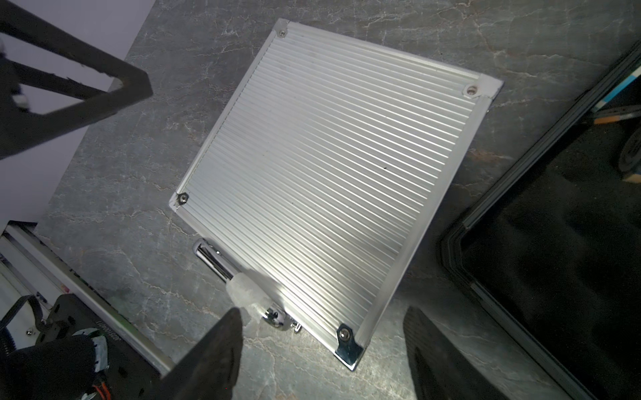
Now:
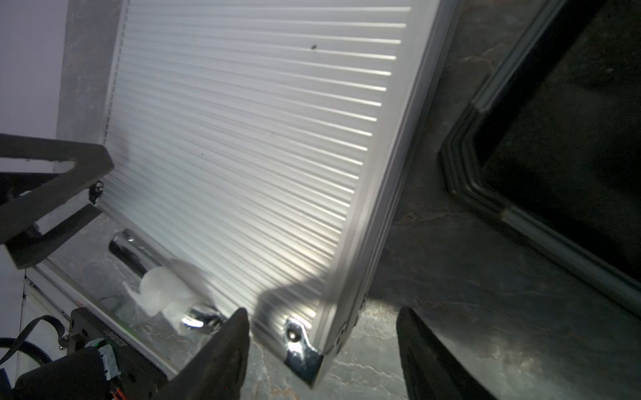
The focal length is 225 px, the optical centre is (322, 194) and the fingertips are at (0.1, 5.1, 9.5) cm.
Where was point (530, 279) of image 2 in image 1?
[478, 328]
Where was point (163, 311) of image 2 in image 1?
[247, 306]
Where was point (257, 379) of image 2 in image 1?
[264, 384]
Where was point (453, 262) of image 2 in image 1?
[433, 309]
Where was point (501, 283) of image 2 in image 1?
[462, 329]
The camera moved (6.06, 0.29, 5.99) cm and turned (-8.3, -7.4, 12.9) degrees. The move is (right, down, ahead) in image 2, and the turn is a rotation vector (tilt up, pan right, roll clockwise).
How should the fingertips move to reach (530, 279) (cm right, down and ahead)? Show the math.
Same point in image 1: (478, 328)
Lens distortion: small, but non-square pixels can throw off triangulation
Depth: about 10.9 cm
Right of the camera: about 10.1 cm
Down from the camera: about 3.9 cm
Offset = (right, down, depth) - fingertips = (10.1, 3.9, 10.9) - (0.1, 5.1, 9.5) = (10.0, -1.2, 1.4) cm
Between the fingers? no
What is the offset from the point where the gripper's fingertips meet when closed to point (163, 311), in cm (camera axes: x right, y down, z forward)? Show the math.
Same point in image 1: (247, 306)
Lens distortion: small
With the camera's turn undone = (247, 306) rotated by (8.3, 7.4, -12.9) degrees = (302, 275)
Parallax in x = 302 - 163 = 139 px
Pixels from centre = 302 - 322 = -20 px
Depth = (focal length * move right - pixels from centre * move ahead) / parallax = (225 * 6.06 - (-20) * 5.99) / 139 = (1363.5 - (-119.8)) / 139 = 1483.3 / 139 = 10.7 cm
Right of the camera: about -7.6 cm
Down from the camera: about 5.2 cm
Offset = (right, down, depth) - fingertips = (-7.6, 5.2, 10.7) - (0.1, 5.1, 9.5) = (-7.7, 0.1, 1.2) cm
Between the fingers? no
